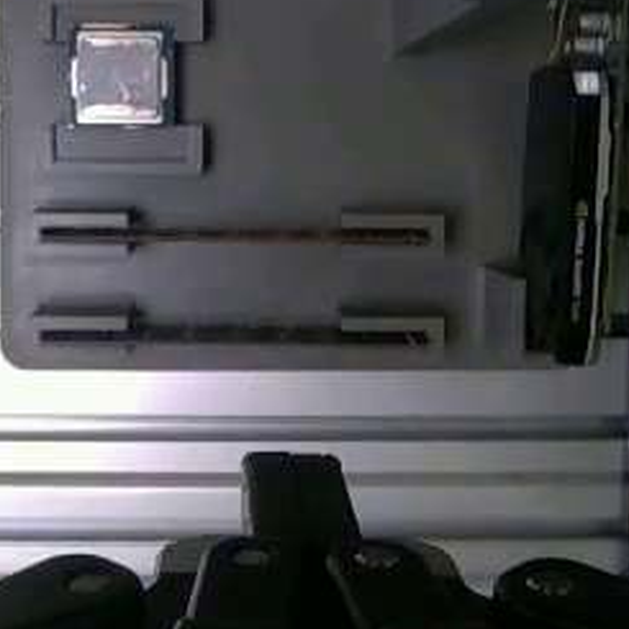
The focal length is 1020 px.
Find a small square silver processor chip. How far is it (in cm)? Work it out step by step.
Pixel: (119, 62)
Edges: (70, 75), (170, 75)
Size in the image = 170 - 70 = 100 px
True size ≈ 3.5 cm
Distance from the camera = focal length × true size / size in the image = 1020 × 3.5 / 100 = 35.7 cm
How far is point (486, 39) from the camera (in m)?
0.366
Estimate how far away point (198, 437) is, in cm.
38.0
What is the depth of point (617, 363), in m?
0.381
